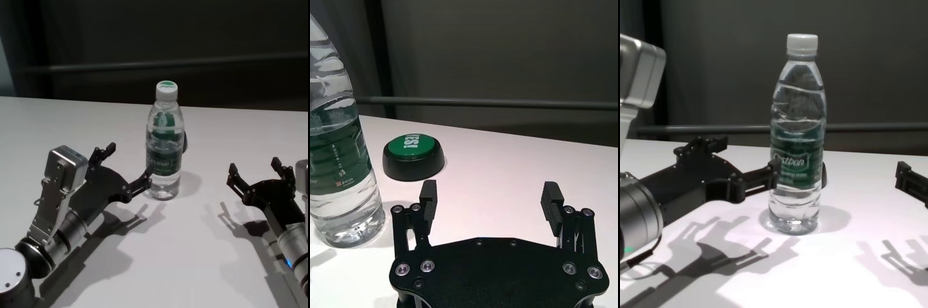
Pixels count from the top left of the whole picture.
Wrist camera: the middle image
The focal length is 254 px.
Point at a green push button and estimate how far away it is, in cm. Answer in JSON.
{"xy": [413, 153], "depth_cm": 32.7}
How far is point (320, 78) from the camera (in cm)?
16.1
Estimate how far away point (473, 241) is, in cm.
11.3
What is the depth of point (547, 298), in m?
0.093
